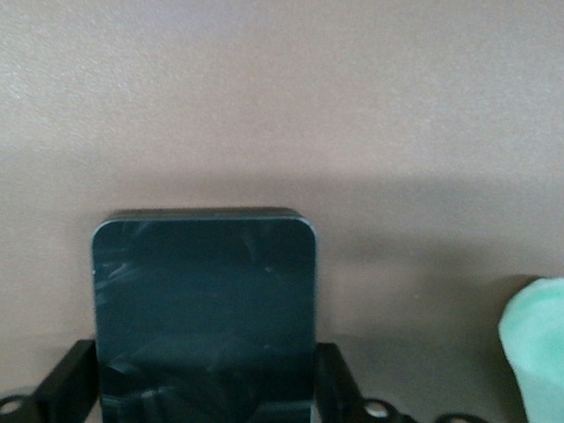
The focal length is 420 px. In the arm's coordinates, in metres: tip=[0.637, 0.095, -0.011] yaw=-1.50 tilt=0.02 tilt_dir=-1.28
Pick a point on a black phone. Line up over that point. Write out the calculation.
Black phone: at (203, 312)
Going straight down, the gripper lands at: (210, 357)
Gap right in the picture ≈ -0.001 m
Gap up in the picture ≈ 0.028 m
Picture right, in the arm's axes = (cos(yaw), sin(yaw)) = (cos(-1.50), sin(-1.50)) = (0.071, -0.997)
Picture up, in the arm's axes = (-sin(yaw), cos(yaw)) = (0.997, 0.071)
Move = gap right * picture right + gap up * picture up = -0.001 * (0.071, -0.997) + 0.028 * (0.997, 0.071) = (0.028, 0.003) m
New position = tip + move = (0.637, 0.095) + (0.028, 0.003) = (0.665, 0.098) m
Length of the move = sqrt(0.028^2 + 0.003^2) = 0.028 m
Lined up to begin with (within 0.02 m)? 0.028 >= 0.02, so no
